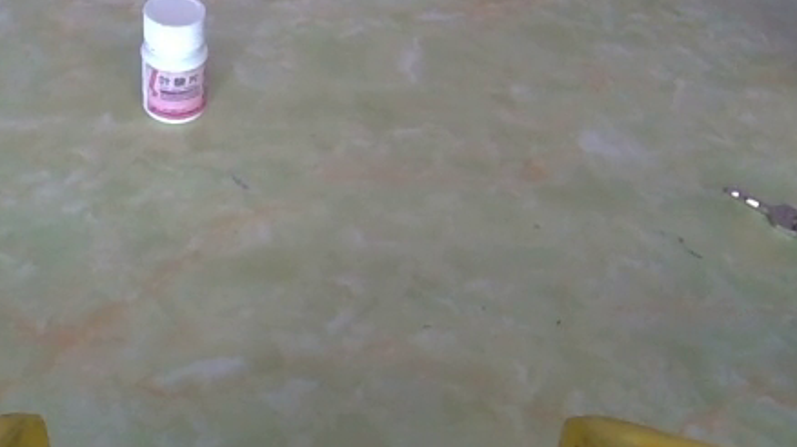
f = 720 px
To extend this photo's scene beyond the gripper, continuing away from the silver key located at [786, 217], should I add canvas on the right or left edge? -> Left
Suppose the picture were reflected as in a mirror. Where would the gripper sit relative to the silver key located at [786, 217], right or left? -> Right
